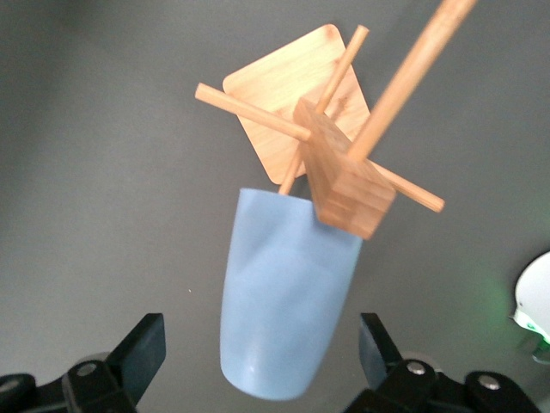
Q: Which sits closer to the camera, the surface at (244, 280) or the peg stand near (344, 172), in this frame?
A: the peg stand near (344, 172)
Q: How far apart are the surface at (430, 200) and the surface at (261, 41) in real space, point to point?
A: 12.2 inches
